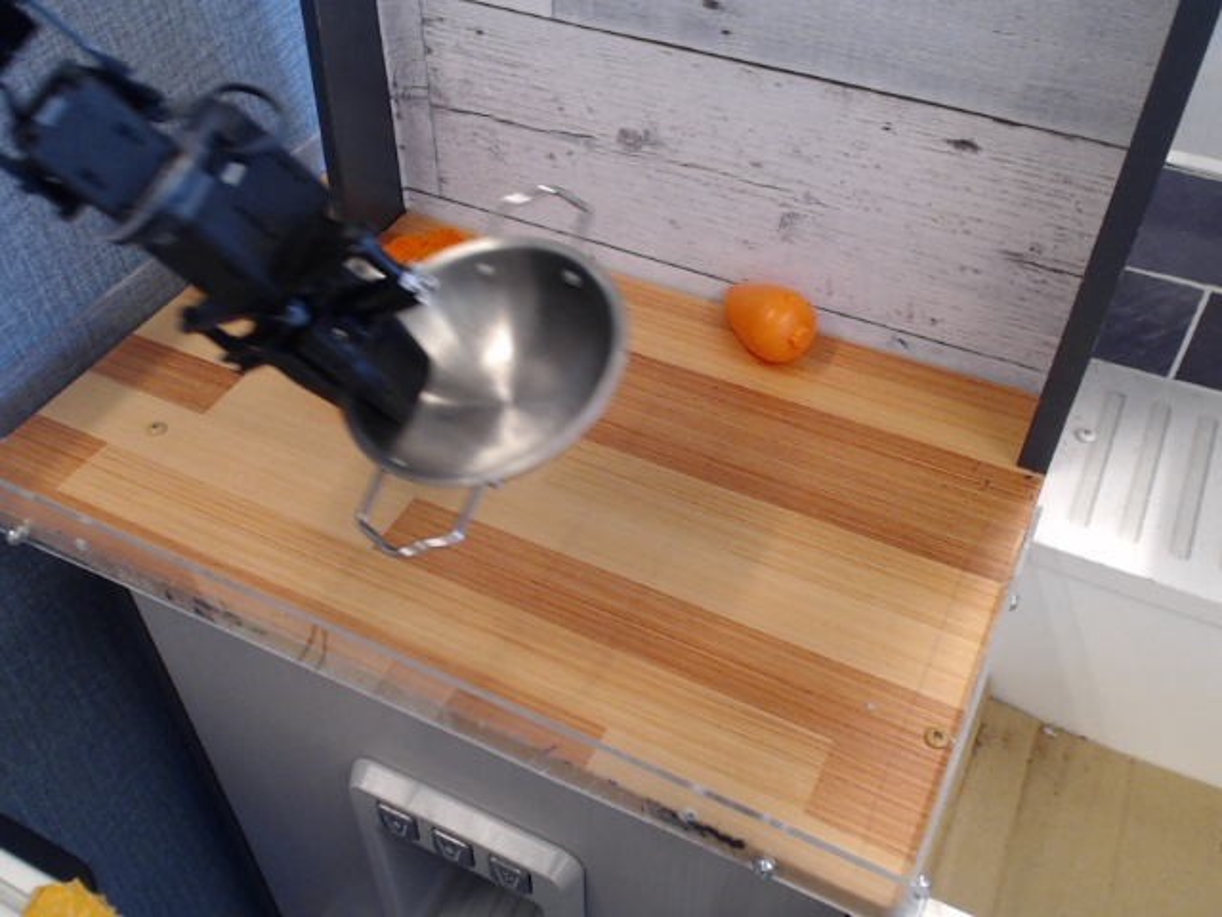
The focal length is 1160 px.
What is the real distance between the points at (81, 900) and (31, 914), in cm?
1.1
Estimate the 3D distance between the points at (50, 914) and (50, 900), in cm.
0.3
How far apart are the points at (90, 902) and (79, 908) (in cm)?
0.2
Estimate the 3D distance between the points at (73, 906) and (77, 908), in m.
0.001
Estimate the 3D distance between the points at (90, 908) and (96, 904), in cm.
0.1
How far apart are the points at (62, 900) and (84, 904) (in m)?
0.006
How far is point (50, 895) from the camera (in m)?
0.257
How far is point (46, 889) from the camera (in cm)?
25.8
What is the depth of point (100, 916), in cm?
25.3
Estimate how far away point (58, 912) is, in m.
0.254
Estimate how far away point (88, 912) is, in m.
0.254
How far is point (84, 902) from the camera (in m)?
0.255
